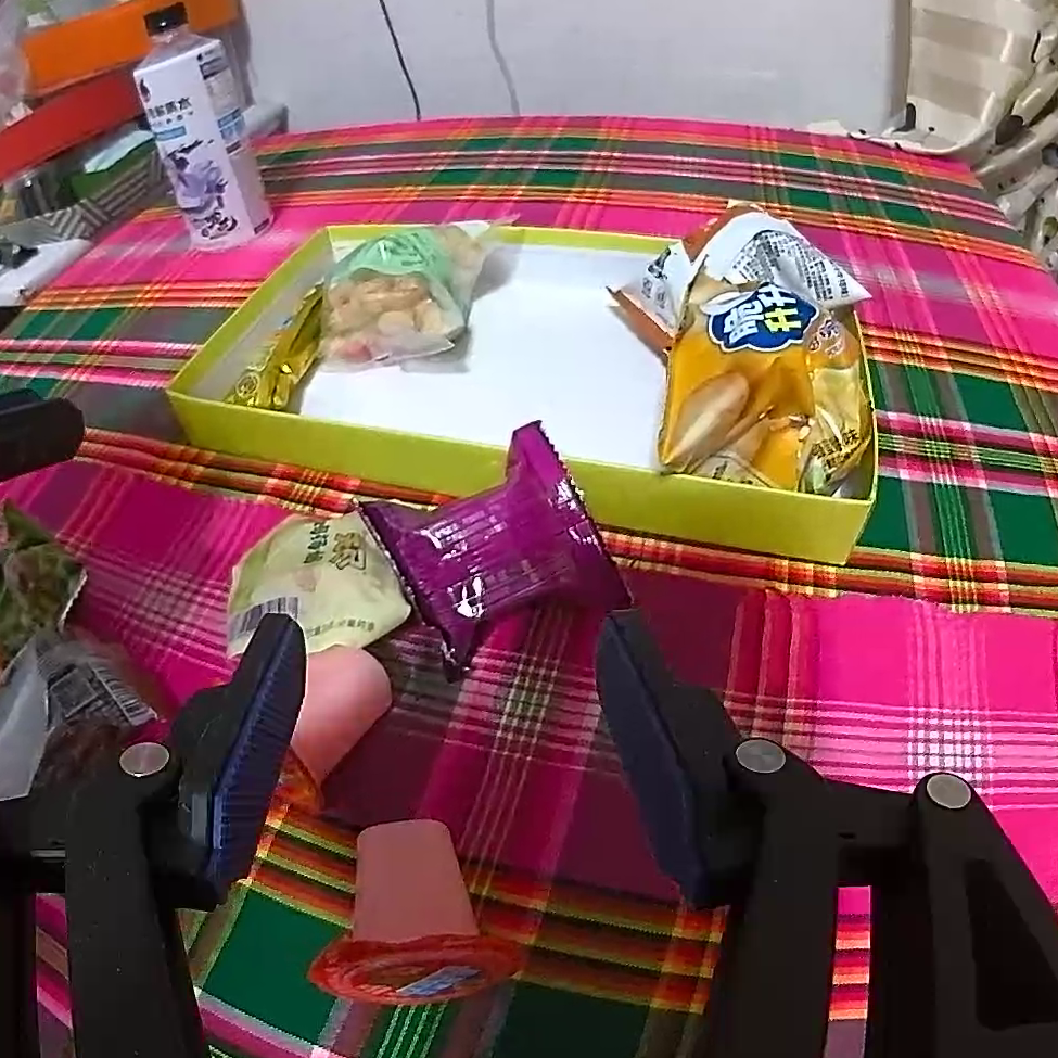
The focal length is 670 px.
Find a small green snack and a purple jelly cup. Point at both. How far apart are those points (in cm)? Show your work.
Small green snack: pixel (27, 585), depth ≈ 20.9 cm
Purple jelly cup: pixel (515, 546), depth ≈ 18.7 cm
Difference in the image plane ≈ 17.6 cm
Depth difference = 20.9 − 18.7 = 2.2 cm
Distance = √(difference in the image plane² + depth difference²) = √(17.6² + 2.2²) = 17.7 cm
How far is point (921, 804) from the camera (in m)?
0.055
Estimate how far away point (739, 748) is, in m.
0.071
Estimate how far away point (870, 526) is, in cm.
20.6
